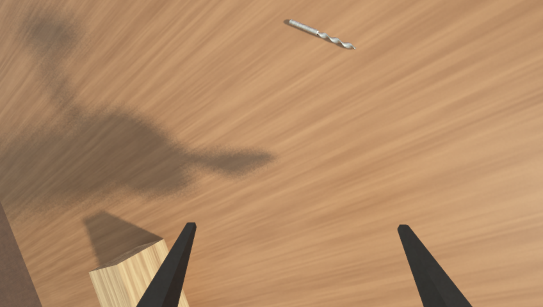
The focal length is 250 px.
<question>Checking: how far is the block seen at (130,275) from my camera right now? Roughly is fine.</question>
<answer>Approx. 237 millimeters</answer>
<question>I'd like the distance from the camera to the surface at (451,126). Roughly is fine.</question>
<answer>Approx. 161 millimeters</answer>
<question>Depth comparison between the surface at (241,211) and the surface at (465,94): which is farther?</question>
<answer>The surface at (241,211)</answer>
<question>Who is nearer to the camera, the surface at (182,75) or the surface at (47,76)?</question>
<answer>The surface at (182,75)</answer>
